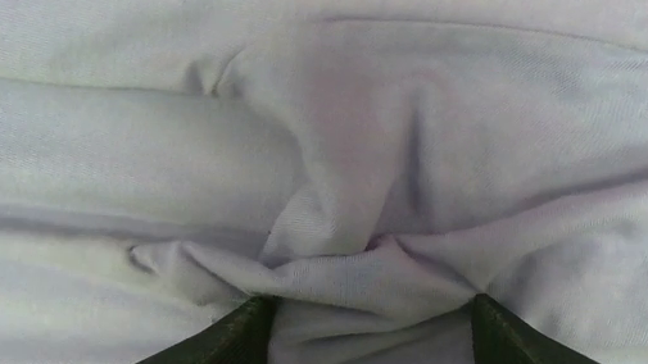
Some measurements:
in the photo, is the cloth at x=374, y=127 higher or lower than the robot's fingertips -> Higher.
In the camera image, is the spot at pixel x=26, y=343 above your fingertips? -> No.
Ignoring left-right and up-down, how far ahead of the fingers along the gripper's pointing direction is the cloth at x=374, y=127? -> Approx. 34 mm.
